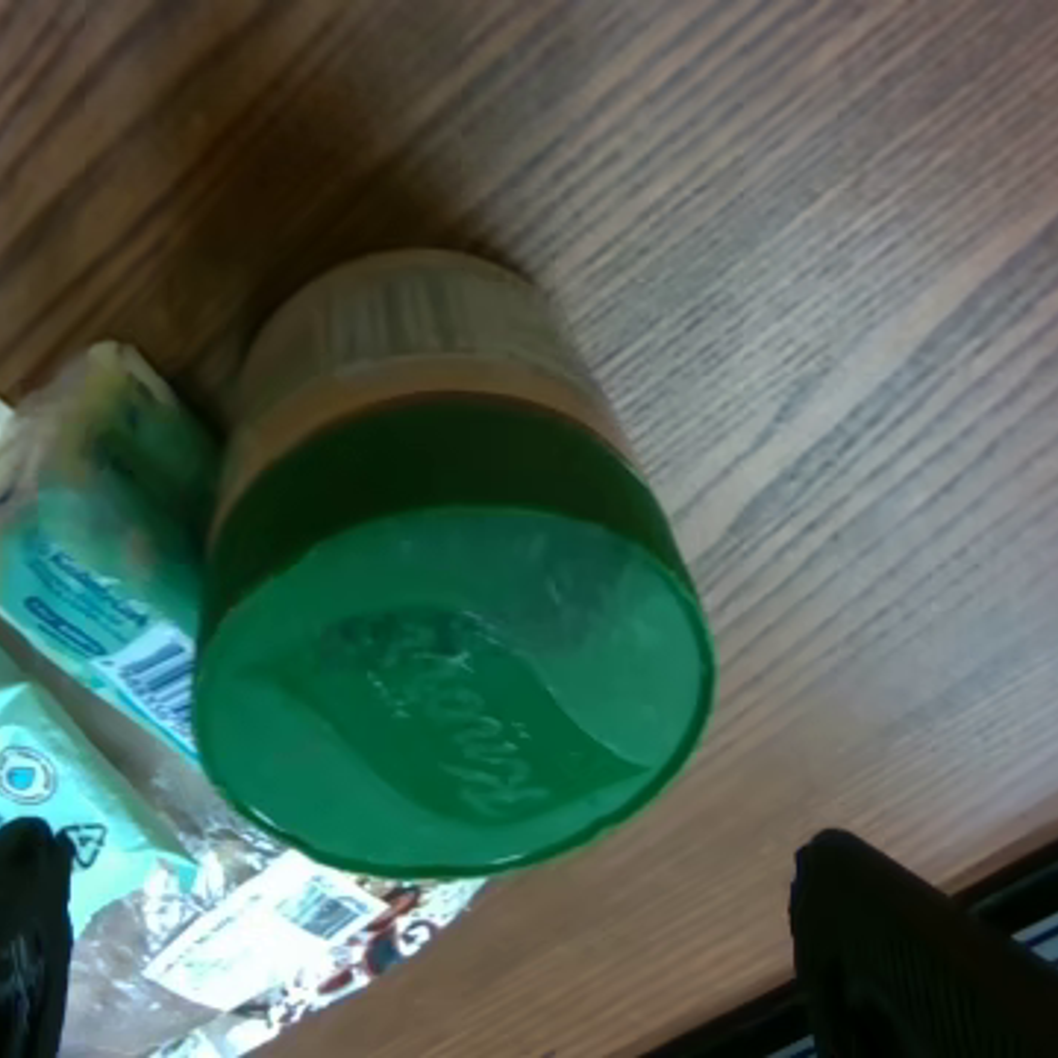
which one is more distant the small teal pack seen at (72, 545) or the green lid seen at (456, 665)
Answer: The small teal pack.
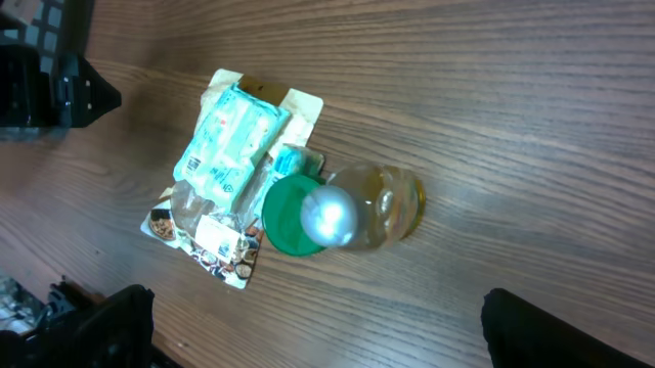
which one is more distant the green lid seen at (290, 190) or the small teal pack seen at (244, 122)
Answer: The small teal pack.
